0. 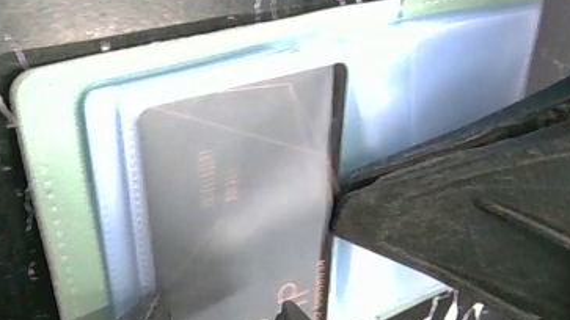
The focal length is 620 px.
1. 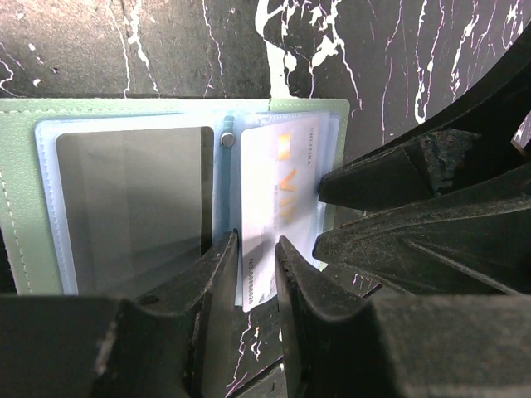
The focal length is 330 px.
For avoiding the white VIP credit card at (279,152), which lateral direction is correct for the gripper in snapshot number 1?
left

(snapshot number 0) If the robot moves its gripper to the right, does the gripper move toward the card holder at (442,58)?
yes

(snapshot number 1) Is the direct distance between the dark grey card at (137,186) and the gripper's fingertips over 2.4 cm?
yes

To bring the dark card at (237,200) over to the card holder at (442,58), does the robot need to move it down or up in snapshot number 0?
up

